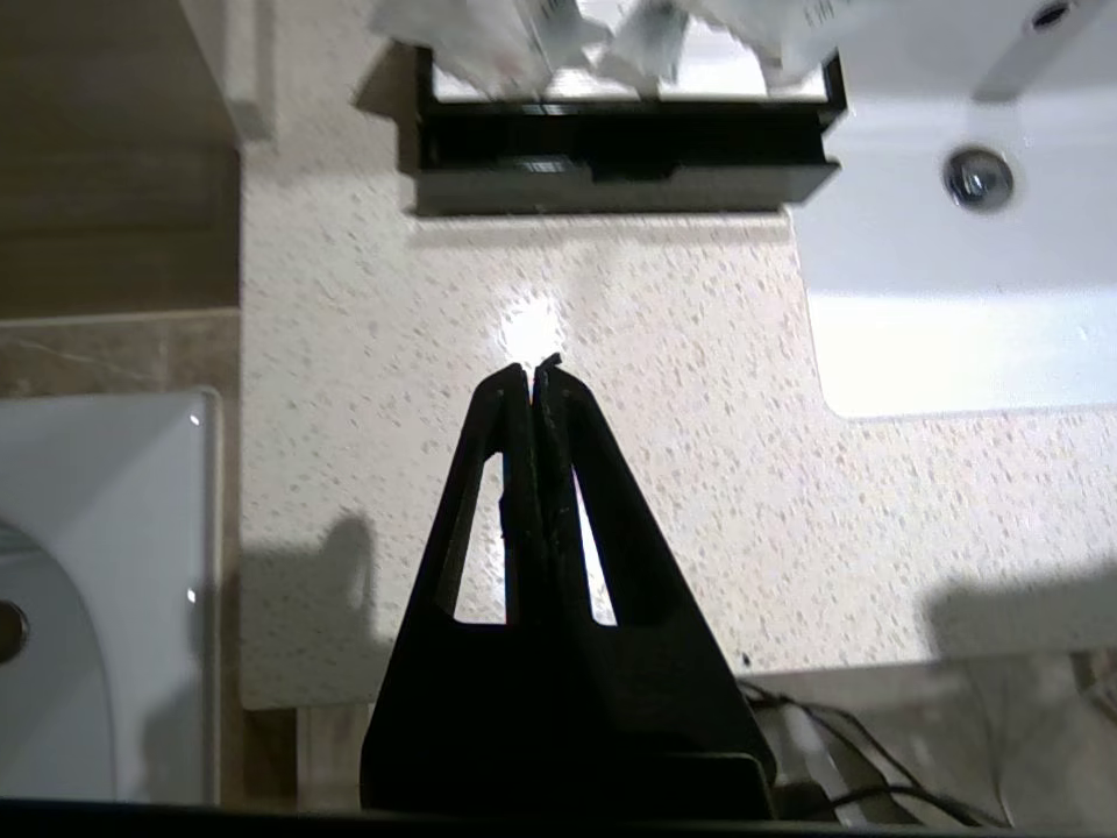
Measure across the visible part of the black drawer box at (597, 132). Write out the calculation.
True size ≈ 21.1 cm
Endpoints: (418, 132), (824, 132)
Size in pixels = 824 − 418 = 406 px
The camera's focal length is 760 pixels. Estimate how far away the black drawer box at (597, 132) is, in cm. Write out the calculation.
Depth = focal length × true size / size in pixels = 760 × 21.1 / 406 = 39.5 cm
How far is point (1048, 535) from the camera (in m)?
0.40
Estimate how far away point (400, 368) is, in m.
0.41
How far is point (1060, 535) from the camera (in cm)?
39.9
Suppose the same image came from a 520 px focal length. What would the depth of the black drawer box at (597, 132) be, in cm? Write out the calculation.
Depth = focal length × true size / size in pixels = 520 × 21.1 / 406 = 27.0 cm
